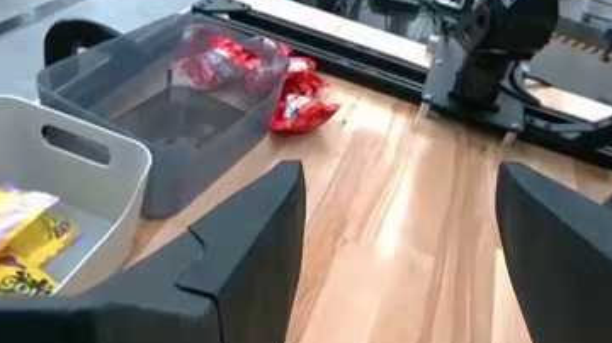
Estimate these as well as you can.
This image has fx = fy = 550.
The vertical component of the yellow candy packet @ (45, 236)'s offset from the gripper axis, in the wrist image, is 16.1 cm down.
Relative to the camera, the yellow candy packet @ (45, 236) sits at a depth of 36.8 cm.
To bring the tool in line with the yellow candy packet @ (45, 236), nudge it left.
